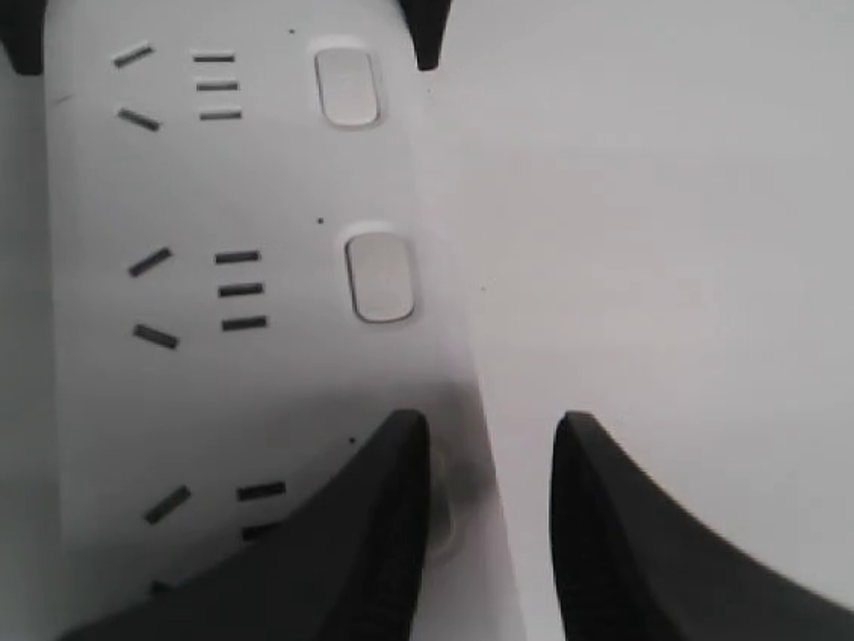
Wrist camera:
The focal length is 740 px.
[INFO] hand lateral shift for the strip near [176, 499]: left: 5 cm
